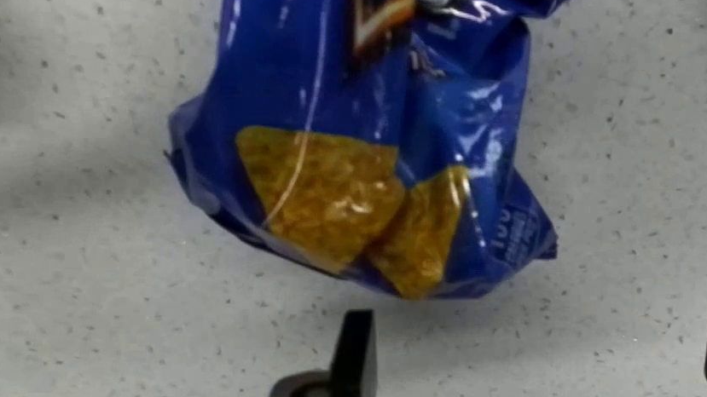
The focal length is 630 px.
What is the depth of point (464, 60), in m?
0.137
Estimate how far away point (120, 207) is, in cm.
21.9
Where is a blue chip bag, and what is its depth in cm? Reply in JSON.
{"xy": [345, 134], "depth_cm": 13.1}
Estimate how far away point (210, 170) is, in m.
0.137
